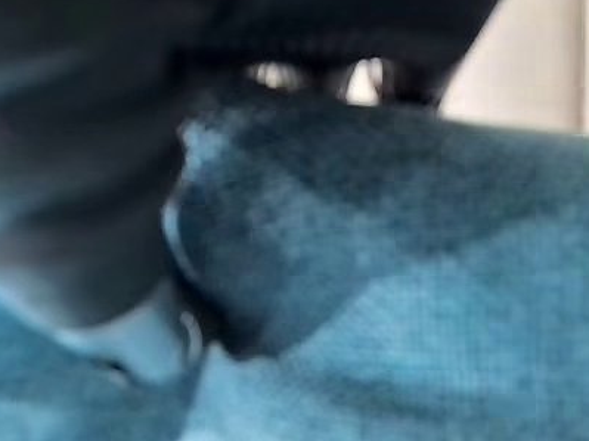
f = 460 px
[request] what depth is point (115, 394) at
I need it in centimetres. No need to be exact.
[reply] 10 cm
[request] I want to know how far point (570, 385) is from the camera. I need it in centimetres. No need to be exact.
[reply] 8 cm
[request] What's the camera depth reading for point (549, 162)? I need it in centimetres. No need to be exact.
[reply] 9 cm
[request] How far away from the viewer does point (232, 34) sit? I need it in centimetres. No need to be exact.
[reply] 7 cm
